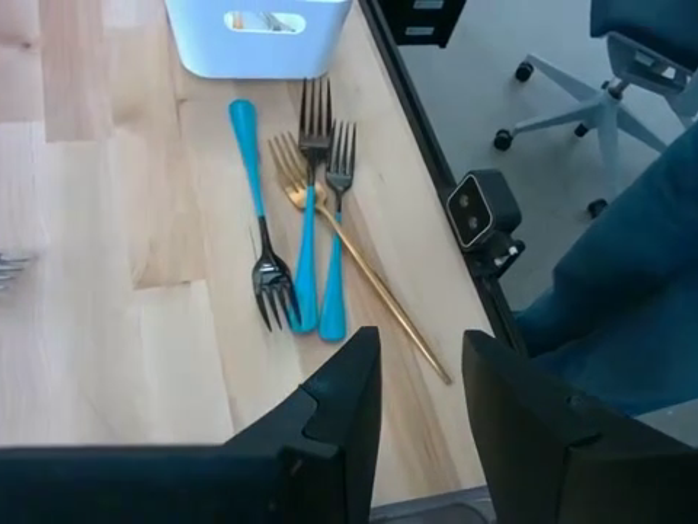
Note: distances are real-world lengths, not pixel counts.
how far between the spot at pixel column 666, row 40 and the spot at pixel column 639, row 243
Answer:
Straight line: 74 centimeters.
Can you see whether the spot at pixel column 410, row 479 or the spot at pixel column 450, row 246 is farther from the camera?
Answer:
Looks like the spot at pixel column 450, row 246.
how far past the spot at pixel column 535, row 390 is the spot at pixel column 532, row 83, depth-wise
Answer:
It's 169 centimeters deeper.
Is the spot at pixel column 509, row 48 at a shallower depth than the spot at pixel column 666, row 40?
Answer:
no
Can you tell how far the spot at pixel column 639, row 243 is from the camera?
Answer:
Approximately 74 centimeters.
